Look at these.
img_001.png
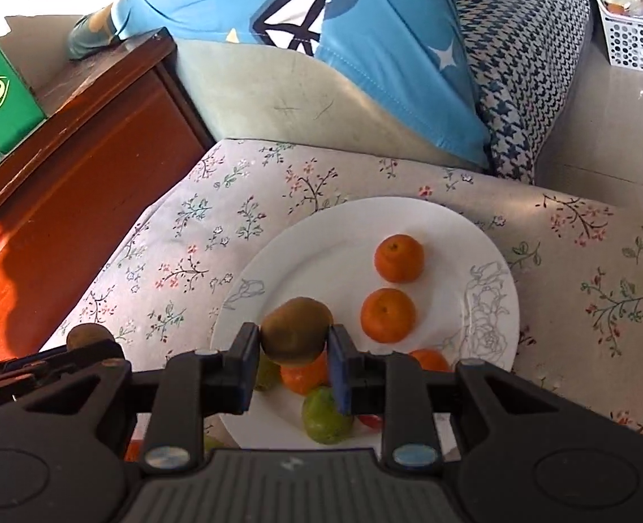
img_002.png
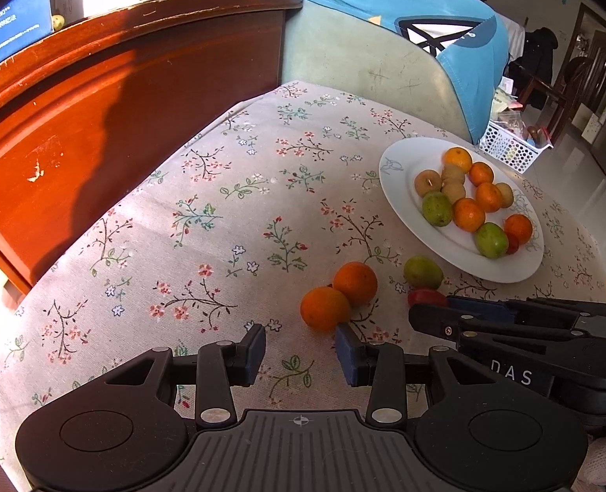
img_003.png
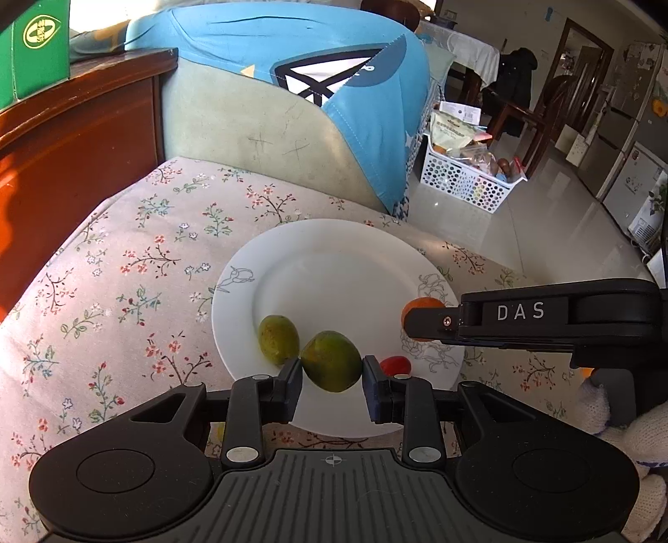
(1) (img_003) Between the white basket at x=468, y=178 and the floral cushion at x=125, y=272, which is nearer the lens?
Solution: The floral cushion.
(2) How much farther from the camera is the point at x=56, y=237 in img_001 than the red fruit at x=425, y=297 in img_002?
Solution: 18.9 cm.
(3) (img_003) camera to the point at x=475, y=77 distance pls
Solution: Around 175.8 cm.
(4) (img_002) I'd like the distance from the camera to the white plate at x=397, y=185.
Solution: Around 26.5 cm.
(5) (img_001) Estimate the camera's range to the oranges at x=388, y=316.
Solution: Around 23.9 cm.
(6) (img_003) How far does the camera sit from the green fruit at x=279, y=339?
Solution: Around 20.1 cm.
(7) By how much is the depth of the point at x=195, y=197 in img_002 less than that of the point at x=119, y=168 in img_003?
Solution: 4.3 cm.
